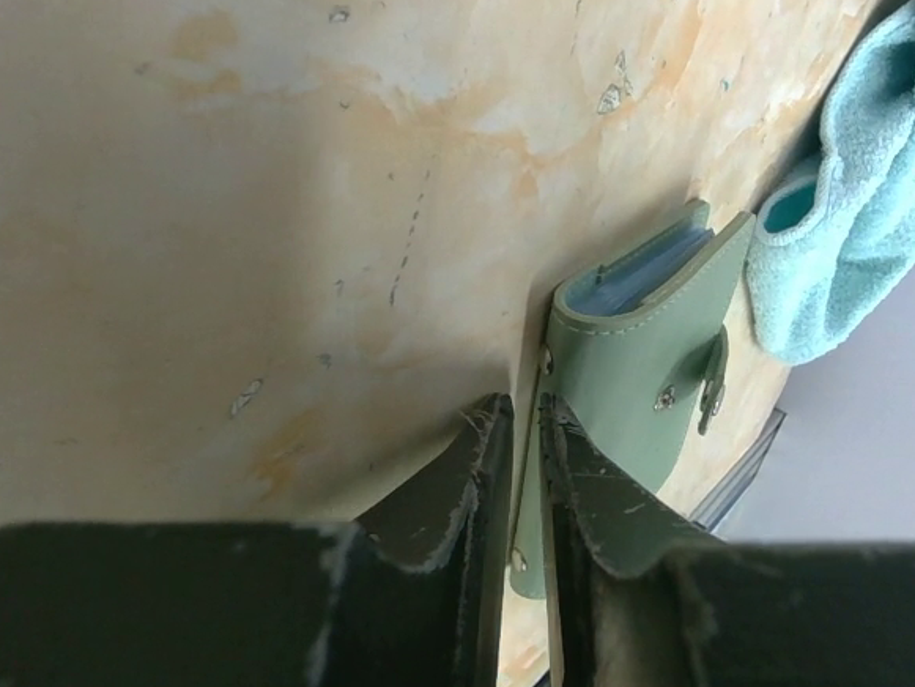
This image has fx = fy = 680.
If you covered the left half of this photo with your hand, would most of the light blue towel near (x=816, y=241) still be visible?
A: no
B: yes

B

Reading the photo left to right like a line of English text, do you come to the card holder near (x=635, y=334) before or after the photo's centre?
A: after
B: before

A

